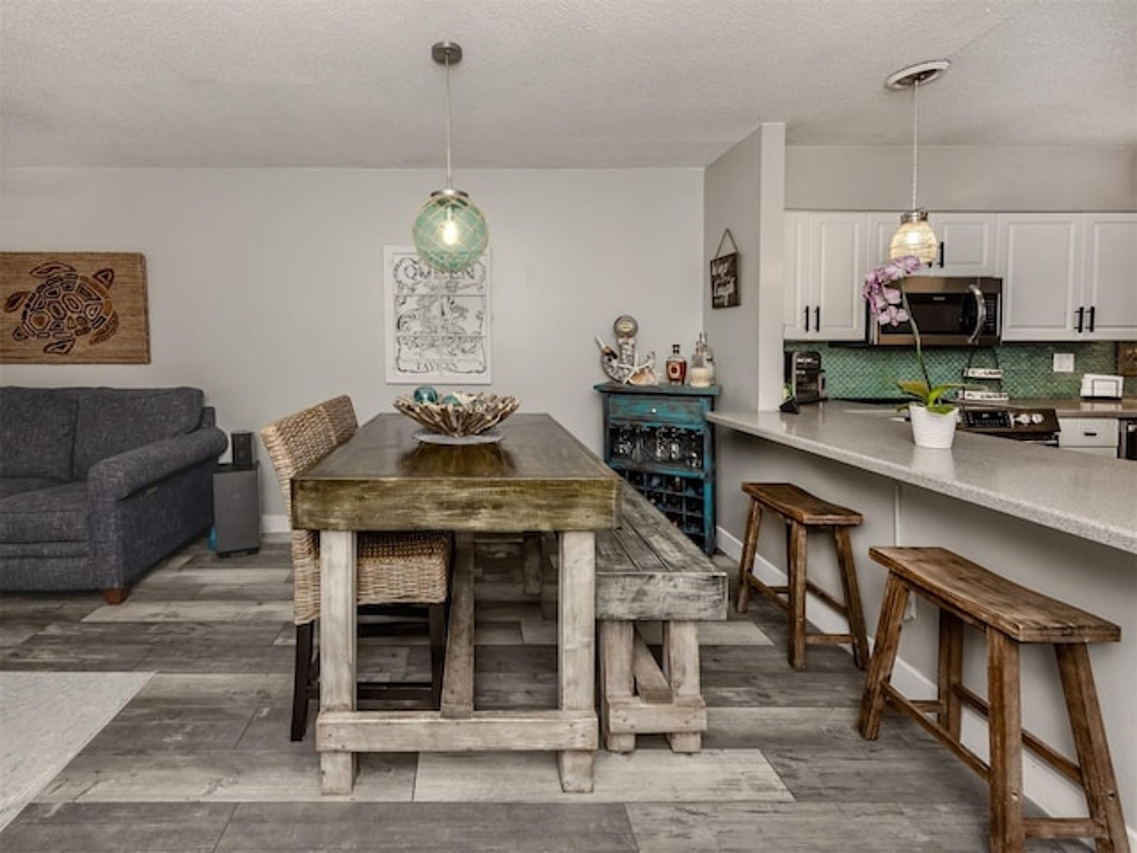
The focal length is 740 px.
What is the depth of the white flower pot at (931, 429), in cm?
243.0
